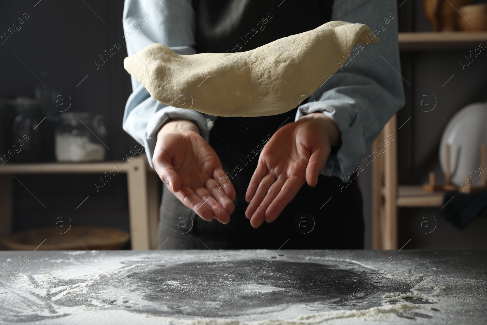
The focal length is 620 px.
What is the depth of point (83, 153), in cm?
157.4
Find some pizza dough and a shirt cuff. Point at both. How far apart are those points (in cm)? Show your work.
Pizza dough: pixel (248, 71), depth ≈ 80.5 cm
Shirt cuff: pixel (347, 137), depth ≈ 89.0 cm
Difference across the image ≈ 16.3 cm
Depth difference = 89.0 - 80.5 = 8.5 cm
Straight-line distance = √(difference across the image² + depth difference²) = √(16.3² + 8.5²) = 18.4 cm
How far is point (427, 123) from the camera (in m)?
1.670
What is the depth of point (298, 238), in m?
1.008
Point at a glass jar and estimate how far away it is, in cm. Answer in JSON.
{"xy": [80, 137], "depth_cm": 157.7}
